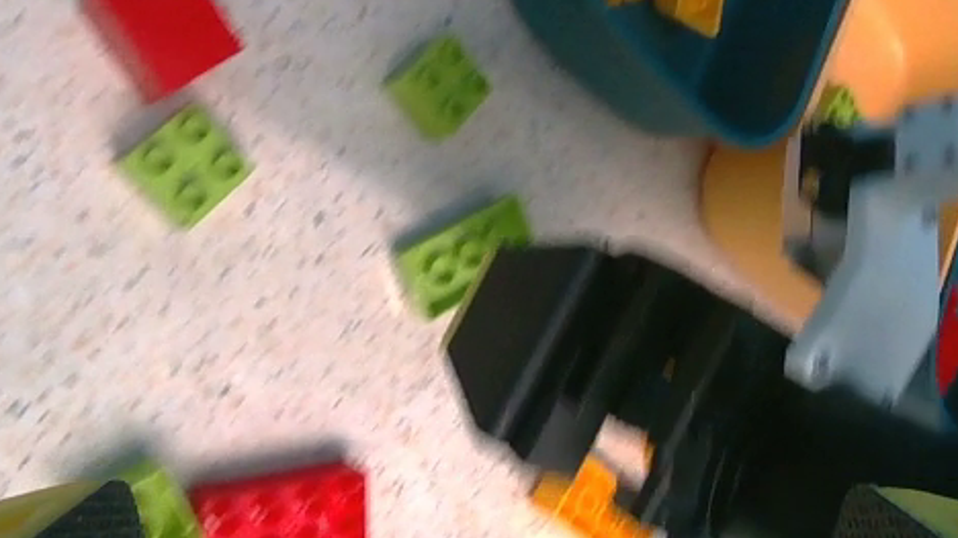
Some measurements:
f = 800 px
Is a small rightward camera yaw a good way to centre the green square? no
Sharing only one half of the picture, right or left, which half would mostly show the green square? left
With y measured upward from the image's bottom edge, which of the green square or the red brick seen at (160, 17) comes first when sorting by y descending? the red brick
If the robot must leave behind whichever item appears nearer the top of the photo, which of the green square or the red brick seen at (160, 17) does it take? the green square
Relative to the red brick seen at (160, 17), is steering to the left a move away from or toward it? toward
